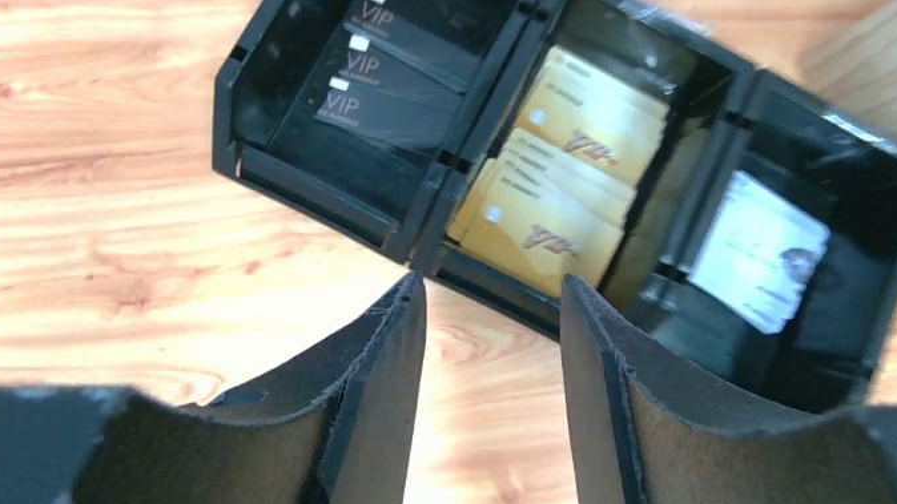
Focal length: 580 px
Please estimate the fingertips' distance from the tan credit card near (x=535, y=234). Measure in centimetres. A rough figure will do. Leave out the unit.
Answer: 20
